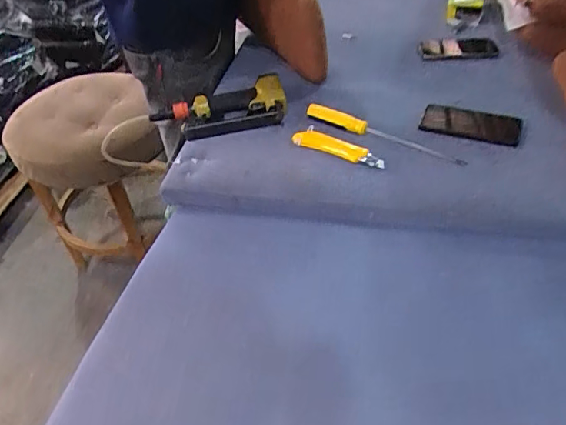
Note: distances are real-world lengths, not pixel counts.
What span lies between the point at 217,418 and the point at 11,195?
68.72 inches

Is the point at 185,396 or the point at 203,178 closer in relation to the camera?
the point at 185,396

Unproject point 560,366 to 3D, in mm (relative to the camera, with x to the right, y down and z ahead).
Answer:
(326, 181, 560)

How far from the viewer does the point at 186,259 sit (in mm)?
750

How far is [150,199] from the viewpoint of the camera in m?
2.067

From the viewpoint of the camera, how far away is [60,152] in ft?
4.275

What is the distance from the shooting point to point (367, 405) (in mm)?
536

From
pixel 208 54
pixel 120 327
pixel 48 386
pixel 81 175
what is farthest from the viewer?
pixel 48 386

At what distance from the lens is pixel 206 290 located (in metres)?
0.697

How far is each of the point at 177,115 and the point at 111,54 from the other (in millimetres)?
1929

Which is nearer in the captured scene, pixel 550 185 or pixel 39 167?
pixel 550 185

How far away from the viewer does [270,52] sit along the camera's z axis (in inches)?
46.97

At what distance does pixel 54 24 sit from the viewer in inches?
98.71

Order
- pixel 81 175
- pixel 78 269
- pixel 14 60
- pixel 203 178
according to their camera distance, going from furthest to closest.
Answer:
pixel 14 60 → pixel 78 269 → pixel 81 175 → pixel 203 178

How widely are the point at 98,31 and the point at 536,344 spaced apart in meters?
2.590

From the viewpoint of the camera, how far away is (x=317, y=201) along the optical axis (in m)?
0.748

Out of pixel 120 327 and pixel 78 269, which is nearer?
pixel 120 327

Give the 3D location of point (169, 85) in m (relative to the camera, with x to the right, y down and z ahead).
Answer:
(-0.245, -0.275, 1.028)

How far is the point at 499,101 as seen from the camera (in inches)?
38.26

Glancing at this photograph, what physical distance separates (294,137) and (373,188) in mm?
170

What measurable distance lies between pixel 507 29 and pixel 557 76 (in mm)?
132

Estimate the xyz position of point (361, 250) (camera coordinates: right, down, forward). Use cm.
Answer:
(11.1, 5.4, 68.1)

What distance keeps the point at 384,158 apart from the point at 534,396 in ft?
1.284
